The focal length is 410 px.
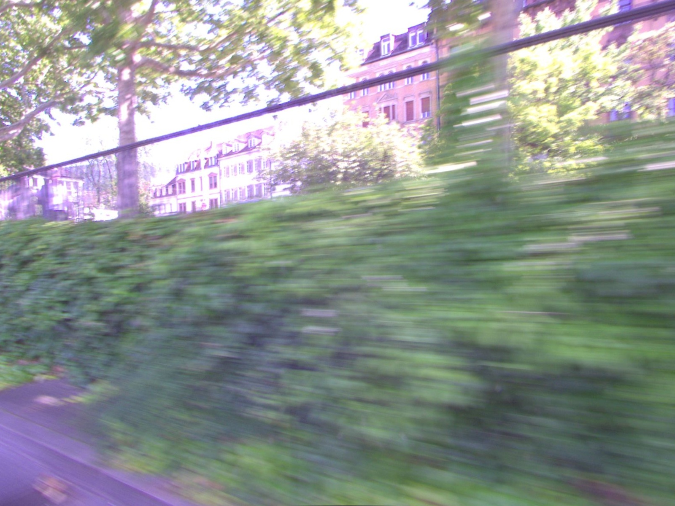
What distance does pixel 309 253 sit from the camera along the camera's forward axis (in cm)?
263

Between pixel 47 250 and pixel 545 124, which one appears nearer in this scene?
pixel 545 124

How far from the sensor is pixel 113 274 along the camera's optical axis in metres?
4.12

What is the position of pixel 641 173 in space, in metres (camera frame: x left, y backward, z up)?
(-1.60, -2.16, 0.40)

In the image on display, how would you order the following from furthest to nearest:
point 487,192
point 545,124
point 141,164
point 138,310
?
point 141,164, point 138,310, point 545,124, point 487,192

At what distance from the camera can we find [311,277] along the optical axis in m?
2.65

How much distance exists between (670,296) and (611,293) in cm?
29

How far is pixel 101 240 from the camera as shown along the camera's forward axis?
4.38 m

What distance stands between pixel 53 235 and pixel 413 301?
13.6ft

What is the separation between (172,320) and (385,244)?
198 cm

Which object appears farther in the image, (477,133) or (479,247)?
(477,133)

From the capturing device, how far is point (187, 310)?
3521mm

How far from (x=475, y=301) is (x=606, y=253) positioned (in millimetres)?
683

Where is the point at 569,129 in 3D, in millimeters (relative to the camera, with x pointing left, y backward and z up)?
(-1412, -2514, 722)

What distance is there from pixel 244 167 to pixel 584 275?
2953mm

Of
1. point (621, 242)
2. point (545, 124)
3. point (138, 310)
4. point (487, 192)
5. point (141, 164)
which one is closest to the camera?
point (621, 242)

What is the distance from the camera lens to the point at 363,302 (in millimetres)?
2255

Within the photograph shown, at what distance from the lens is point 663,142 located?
2.18 meters

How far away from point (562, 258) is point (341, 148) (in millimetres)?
1848

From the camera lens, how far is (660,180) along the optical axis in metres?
2.01

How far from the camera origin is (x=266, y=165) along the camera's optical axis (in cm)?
373

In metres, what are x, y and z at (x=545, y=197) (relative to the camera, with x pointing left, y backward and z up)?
(-1.15, -2.28, 0.29)

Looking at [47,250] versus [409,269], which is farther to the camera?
[47,250]
